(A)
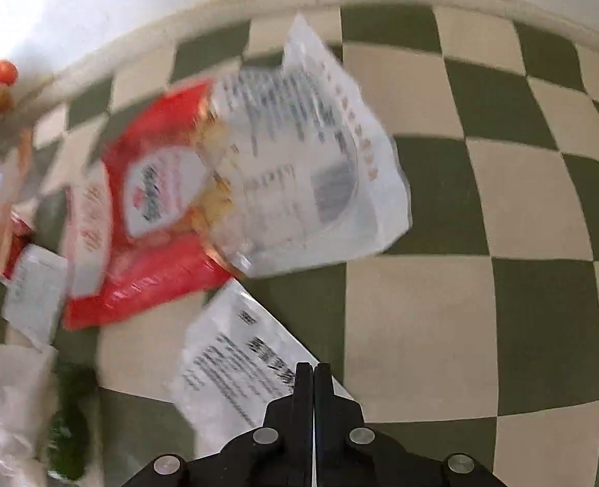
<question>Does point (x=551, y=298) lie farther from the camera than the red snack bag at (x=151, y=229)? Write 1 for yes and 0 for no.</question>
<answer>0</answer>
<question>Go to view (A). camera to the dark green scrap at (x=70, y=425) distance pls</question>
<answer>13.8 centimetres</answer>
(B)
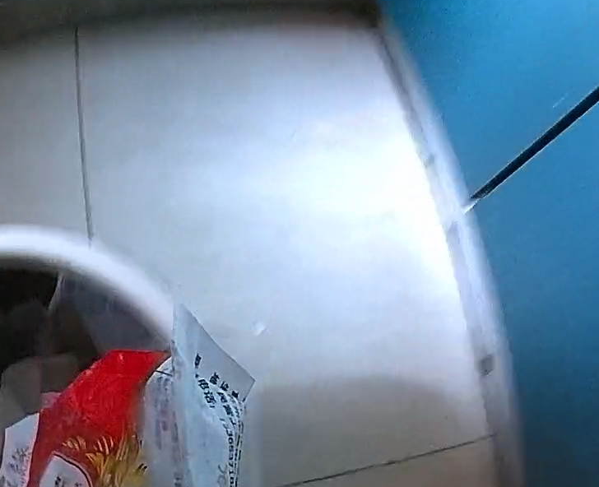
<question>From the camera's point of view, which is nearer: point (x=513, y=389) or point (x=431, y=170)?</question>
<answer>point (x=513, y=389)</answer>
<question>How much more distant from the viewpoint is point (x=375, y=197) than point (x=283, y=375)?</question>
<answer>9.7 centimetres</answer>
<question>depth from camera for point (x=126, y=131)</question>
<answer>58.7 centimetres</answer>
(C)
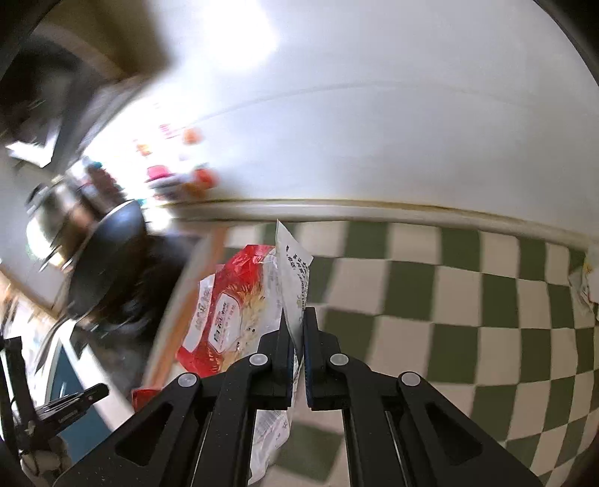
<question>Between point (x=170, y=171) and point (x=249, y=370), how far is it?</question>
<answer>51.9 centimetres</answer>
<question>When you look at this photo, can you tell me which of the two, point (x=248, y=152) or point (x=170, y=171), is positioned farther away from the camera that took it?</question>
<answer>point (x=170, y=171)</answer>
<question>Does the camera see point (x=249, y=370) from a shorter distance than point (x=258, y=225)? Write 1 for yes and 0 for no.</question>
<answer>1</answer>
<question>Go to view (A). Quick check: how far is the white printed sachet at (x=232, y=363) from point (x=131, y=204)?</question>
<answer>12.5 centimetres</answer>
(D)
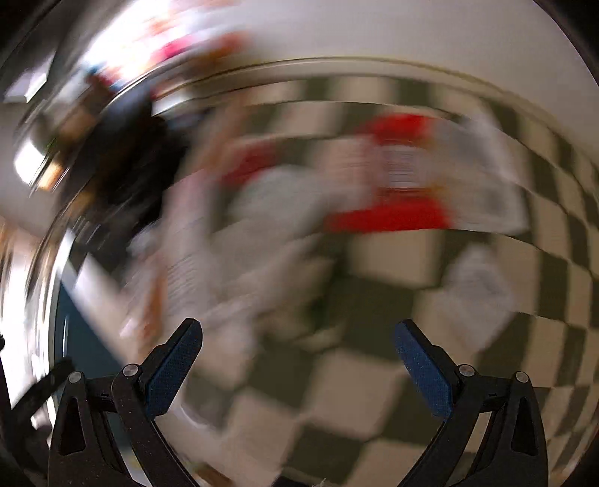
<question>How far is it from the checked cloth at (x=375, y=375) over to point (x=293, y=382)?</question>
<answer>8.6 centimetres</answer>
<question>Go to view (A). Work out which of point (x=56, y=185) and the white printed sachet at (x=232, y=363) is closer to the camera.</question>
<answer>the white printed sachet at (x=232, y=363)</answer>
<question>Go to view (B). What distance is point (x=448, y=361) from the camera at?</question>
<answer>55.3 centimetres</answer>
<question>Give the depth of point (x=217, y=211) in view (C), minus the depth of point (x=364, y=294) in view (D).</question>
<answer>27.4 centimetres</answer>
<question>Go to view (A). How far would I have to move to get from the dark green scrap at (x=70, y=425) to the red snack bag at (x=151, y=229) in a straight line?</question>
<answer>14.0 centimetres</answer>
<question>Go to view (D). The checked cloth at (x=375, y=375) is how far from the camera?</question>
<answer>19.7 centimetres</answer>
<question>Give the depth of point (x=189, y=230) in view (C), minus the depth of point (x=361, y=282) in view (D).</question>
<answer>29.7 centimetres</answer>
